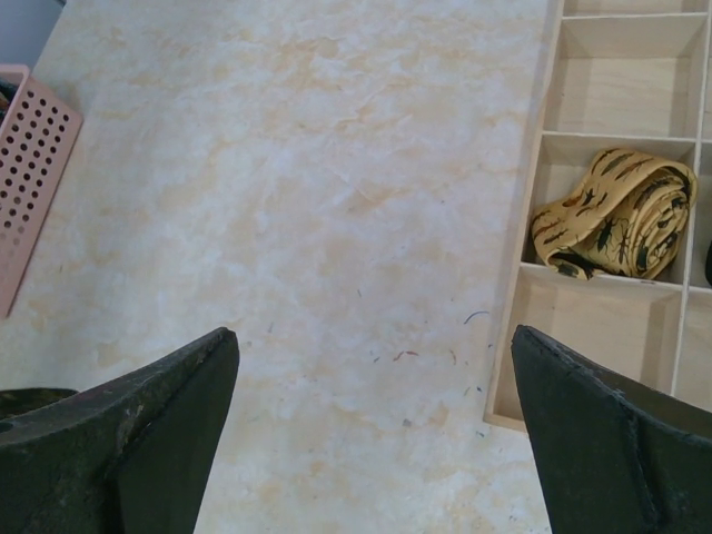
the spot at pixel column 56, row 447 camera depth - 0.069 m
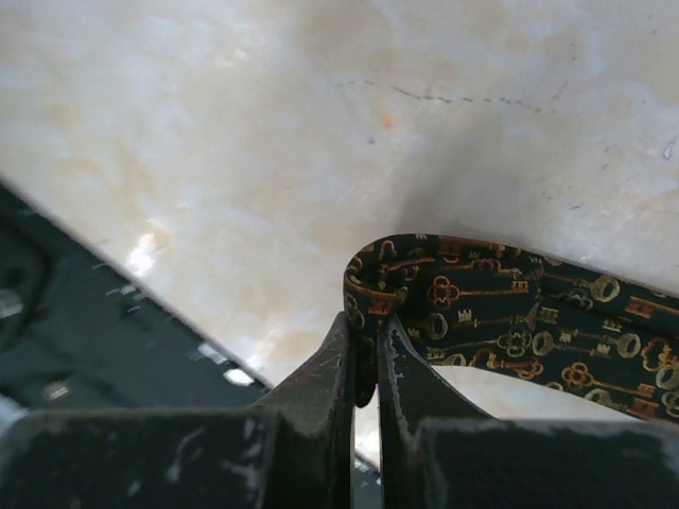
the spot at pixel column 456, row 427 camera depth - 0.032 m
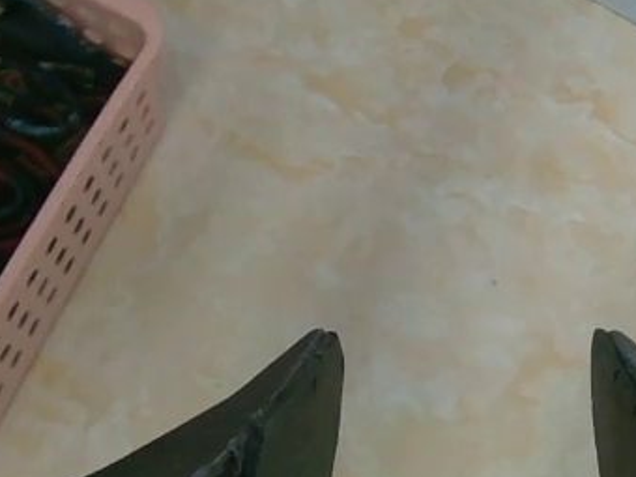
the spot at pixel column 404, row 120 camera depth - 0.433 m
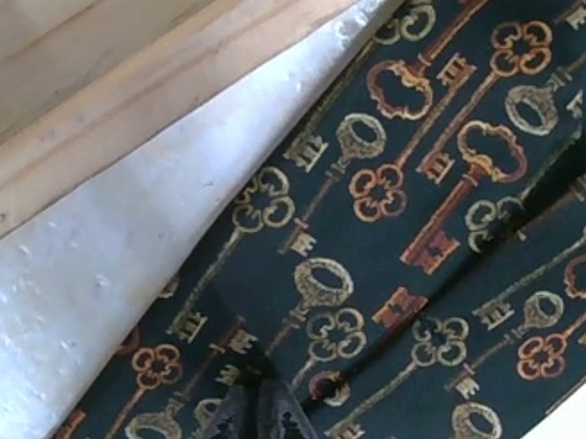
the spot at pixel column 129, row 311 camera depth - 0.141 m
